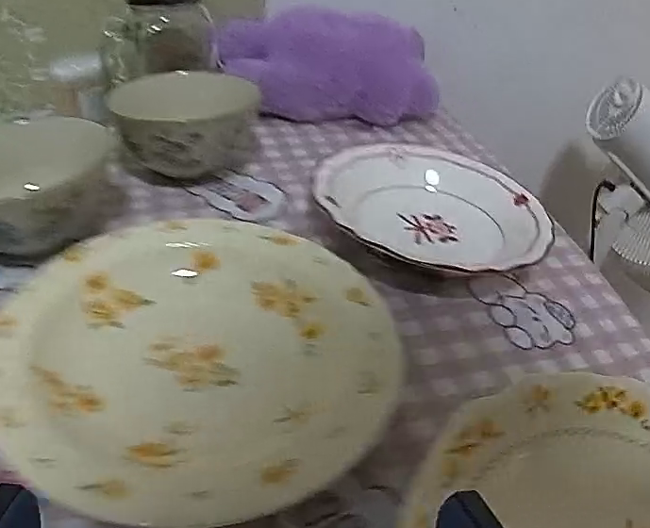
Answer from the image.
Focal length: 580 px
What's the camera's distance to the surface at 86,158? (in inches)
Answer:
14.7
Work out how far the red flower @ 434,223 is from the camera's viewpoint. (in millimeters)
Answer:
429
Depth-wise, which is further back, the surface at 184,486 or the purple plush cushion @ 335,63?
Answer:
purple plush cushion @ 335,63
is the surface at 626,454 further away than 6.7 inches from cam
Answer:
yes
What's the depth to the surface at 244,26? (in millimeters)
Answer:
572
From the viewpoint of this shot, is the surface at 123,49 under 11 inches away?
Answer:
no
